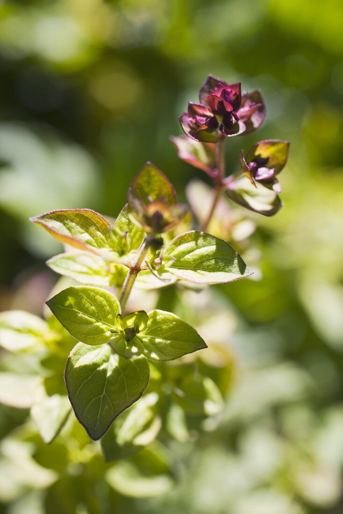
farther one between the green leaf at (103,385) and the green stem at (216,181): green stem
estimated width of the dark purple flower at (222,112) (millimetres): 16
the green leaf at (103,385) grasp width (millimetres): 15
depth of the leaf rosette at stem tip at (124,330) (millimetres): 142
